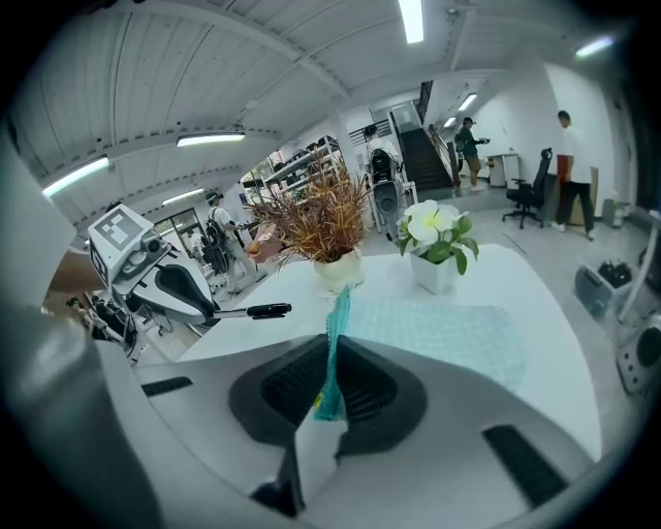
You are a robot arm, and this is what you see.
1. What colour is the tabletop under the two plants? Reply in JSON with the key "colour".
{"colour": "white"}
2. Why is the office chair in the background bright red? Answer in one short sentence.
The office chair isn't red; it is black.
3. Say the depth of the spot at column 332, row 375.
Close to 0.3 ft.
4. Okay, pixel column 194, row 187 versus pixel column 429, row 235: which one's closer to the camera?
That would be pixel column 429, row 235.
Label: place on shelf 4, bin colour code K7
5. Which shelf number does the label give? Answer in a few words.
Shelf 4
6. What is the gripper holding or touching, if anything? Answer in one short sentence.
It is holding a thin teal packet or strip upright.
